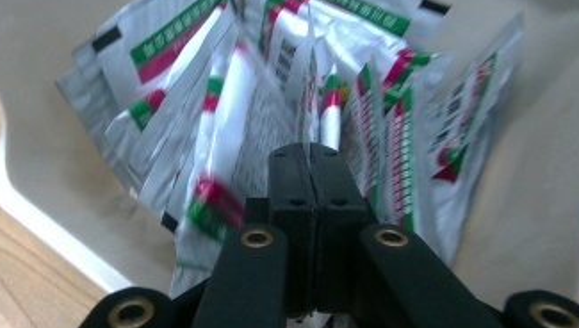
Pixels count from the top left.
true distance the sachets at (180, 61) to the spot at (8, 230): 105 mm.
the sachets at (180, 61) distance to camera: 129 mm.
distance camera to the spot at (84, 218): 118 mm.
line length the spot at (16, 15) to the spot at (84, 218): 61 mm.
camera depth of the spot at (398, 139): 135 mm.
